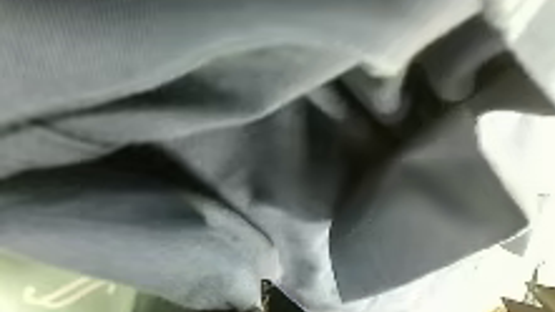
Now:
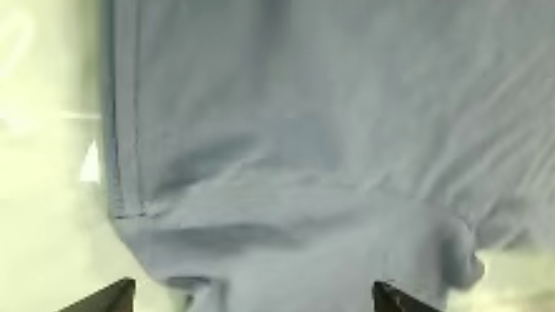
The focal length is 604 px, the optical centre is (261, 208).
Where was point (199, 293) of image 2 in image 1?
out of view
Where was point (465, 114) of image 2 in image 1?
out of view
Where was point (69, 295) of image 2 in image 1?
out of view
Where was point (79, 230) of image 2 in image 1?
out of view
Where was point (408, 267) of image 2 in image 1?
out of view
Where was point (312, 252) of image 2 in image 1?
out of view
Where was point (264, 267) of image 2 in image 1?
out of view
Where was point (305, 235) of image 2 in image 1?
out of view
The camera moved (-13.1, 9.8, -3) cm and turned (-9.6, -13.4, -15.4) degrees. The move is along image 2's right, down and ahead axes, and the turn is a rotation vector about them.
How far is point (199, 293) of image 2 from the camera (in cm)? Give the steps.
Match in image 1: out of view, so can't triangulate
Depth ≈ 26.0 cm
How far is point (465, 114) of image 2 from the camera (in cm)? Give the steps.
Match in image 1: out of view, so can't triangulate
Depth ≈ 27.7 cm
